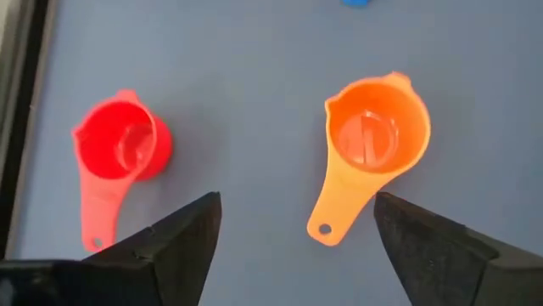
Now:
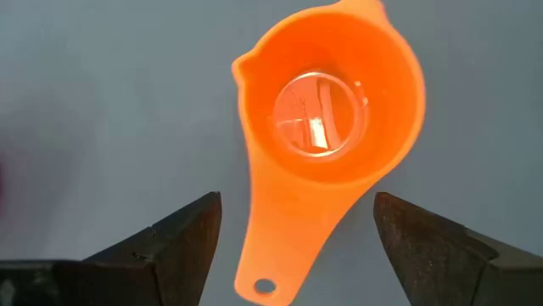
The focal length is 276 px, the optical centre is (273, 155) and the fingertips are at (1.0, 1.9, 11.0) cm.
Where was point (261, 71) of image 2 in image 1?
[339, 109]
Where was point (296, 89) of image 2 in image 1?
[356, 121]
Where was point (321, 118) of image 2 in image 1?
[370, 139]
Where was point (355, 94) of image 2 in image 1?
[391, 128]
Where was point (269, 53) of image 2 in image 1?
[344, 99]
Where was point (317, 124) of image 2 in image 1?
[367, 142]
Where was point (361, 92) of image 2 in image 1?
[395, 127]
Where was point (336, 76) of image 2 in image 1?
[379, 117]
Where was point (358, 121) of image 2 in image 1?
[392, 142]
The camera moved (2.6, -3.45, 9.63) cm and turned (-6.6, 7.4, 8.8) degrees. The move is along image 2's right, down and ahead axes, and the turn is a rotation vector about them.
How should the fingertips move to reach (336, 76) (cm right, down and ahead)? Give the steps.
Match in image 1: (379, 117)
Lens distortion: small
Without the rotation = (379, 117) rotated by (6.6, -7.4, -8.8) degrees = (333, 73)
Shift in x = 333 − 336 = -3 px, too small to triangulate
Depth ≈ 15.7 cm
Right of the camera = (x − centre x) × depth / focal length = (336 − 273) × 15.7 / 276 = 3.6 cm
Down from the camera = (y − centre y) × depth / focal length = (76 − 155) × 15.7 / 276 = -4.5 cm
Offset = (right, down, depth) − fingertips = (3.6, -4.5, 15.7) − (1.0, 1.9, 11.0) = (2.6, -6.4, 4.7) cm
Would the fingertips close on that exact spot? no
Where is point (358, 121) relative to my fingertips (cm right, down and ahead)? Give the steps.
Match in image 1: (392, 142)
Lens distortion: small
Without the rotation = (392, 142) rotated by (6.6, -7.4, -8.8) degrees = (348, 96)
Shift in y = 96 − 121 = -25 px
Pixels from centre = 96 − 155 = -59 px
Depth = (focal length × move down − pixels from centre × move ahead) / shift = (276 × (-3.45) − (-59) × 9.63) / (-25) = (-952.2 − (-568.17)) / (-25) = -384.03 / (-25) = 15.4 cm
Right of the camera = (x − centre x) × depth / focal length = (358 − 273) × 15.4 / 276 = 4.7 cm
Down from the camera = (y − centre y) × depth / focal length = (121 − 155) × 15.4 / 276 = -1.9 cm
Offset = (right, down, depth) − fingertips = (4.7, -1.9, 15.4) − (1.0, 1.9, 11.0) = (3.7, -3.8, 4.4) cm
Would the fingertips close on that exact spot? no
